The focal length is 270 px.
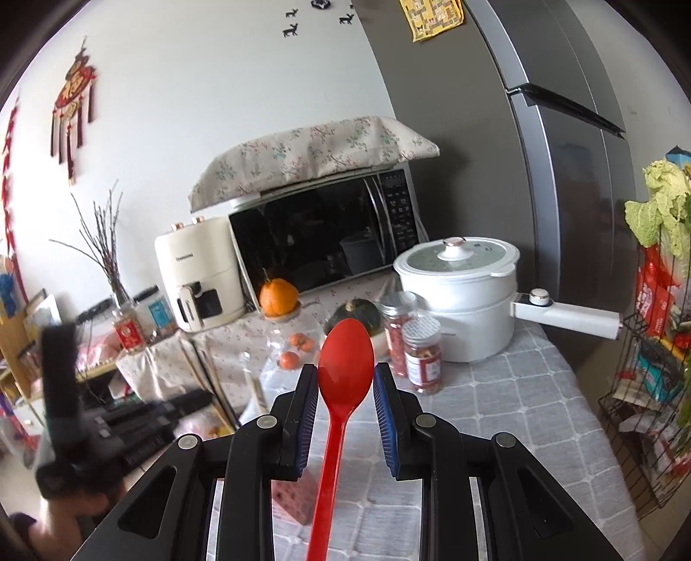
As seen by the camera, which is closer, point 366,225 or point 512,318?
point 512,318

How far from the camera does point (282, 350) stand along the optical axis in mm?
566

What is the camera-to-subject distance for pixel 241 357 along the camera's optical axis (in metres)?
0.690

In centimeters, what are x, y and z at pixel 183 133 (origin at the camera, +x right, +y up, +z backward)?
(-58.5, 60.8, -67.0)

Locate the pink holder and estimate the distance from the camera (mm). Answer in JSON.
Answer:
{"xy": [293, 496], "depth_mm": 235}

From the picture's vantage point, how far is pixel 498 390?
358 millimetres

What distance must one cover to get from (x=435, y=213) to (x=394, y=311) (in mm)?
592

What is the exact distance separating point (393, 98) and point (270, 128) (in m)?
0.467

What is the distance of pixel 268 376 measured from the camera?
22.03 inches

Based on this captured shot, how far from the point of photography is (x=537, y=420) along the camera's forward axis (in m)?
0.278

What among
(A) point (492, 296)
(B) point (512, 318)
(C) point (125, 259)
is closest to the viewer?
(A) point (492, 296)

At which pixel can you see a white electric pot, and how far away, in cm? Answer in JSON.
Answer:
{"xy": [462, 298], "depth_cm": 37.9}

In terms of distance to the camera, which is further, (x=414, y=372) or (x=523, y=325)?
(x=523, y=325)

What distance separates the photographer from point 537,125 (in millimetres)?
334

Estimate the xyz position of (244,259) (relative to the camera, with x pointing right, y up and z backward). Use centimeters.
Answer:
(-23.8, 10.3, -57.8)

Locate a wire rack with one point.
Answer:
(648, 389)

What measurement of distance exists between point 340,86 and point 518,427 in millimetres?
1115

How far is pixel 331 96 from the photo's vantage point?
0.756 metres

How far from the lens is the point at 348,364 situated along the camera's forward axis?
11.7 centimetres

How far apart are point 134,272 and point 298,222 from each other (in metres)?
0.730

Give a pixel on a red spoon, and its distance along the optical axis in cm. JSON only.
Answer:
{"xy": [343, 376], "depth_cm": 11.5}
